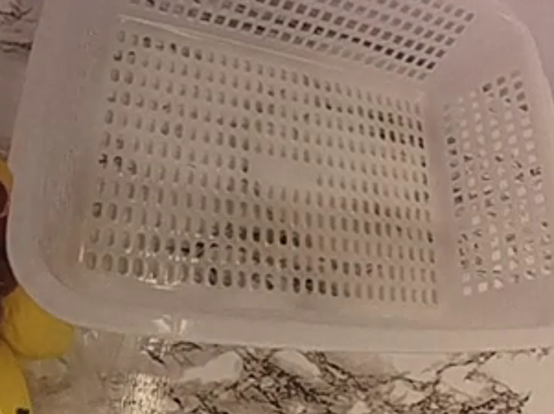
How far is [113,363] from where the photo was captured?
1.150 ft

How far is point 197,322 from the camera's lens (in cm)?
27.2

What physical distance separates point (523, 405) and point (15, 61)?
459mm

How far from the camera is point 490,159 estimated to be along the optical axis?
0.452 meters

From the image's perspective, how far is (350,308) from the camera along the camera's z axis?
0.423m

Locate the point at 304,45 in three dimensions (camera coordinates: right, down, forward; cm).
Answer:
(2.0, -12.0, 45.0)

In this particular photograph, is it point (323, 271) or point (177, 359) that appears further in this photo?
point (323, 271)

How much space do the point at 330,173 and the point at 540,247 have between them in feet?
0.531

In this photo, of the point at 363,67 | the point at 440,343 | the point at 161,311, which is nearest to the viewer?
the point at 161,311

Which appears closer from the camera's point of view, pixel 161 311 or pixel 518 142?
pixel 161 311

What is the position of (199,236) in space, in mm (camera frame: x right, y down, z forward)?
(-49, 19, 394)

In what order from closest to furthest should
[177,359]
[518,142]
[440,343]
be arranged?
[440,343] → [177,359] → [518,142]

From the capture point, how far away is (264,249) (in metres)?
0.409

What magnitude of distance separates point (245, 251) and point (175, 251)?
47 mm

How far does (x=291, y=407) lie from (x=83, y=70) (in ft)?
0.817

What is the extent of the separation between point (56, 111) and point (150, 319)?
0.346ft

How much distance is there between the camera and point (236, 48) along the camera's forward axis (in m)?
0.440

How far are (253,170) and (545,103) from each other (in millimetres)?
221

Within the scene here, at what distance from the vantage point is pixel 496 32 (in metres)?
0.441

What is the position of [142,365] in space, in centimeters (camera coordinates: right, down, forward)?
(-8.0, 9.5, 35.8)

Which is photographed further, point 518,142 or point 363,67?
point 363,67

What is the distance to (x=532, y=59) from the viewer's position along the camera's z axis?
0.436 meters

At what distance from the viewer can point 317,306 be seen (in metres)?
0.413
